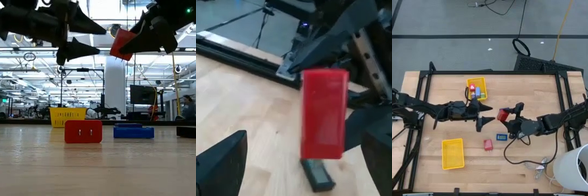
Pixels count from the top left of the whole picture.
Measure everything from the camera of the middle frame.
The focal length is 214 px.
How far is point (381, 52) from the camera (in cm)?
18.3
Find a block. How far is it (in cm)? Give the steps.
Pixel: (323, 113)
Opposite edges: (324, 159), (325, 68)
Span in pixels = sqrt((325 - 324)^2 + (159 - 68)^2) = 91 px
Physical span ≈ 5.8 cm
Distance from the camera = focal length * physical span / span in pixels = 214 * 5.8 / 91 = 13.6 cm
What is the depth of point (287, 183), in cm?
31.3
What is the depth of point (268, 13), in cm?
105.3
